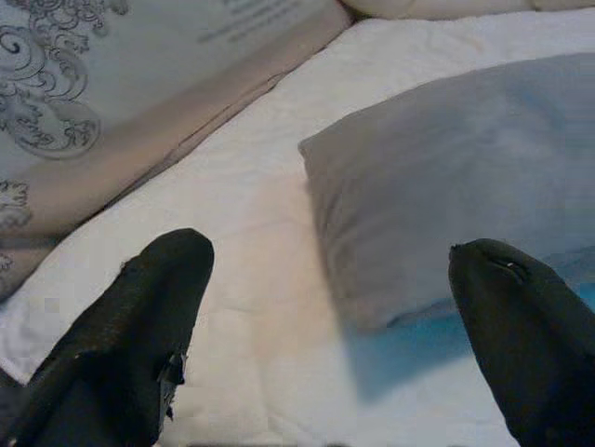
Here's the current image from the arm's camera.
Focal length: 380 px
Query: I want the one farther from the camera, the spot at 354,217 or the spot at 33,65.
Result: The spot at 33,65
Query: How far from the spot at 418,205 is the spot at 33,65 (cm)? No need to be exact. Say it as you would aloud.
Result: Forty-eight centimetres
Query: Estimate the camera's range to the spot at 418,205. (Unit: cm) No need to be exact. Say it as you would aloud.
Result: Twenty-four centimetres
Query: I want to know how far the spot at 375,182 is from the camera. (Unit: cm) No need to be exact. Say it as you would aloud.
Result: Twenty-six centimetres
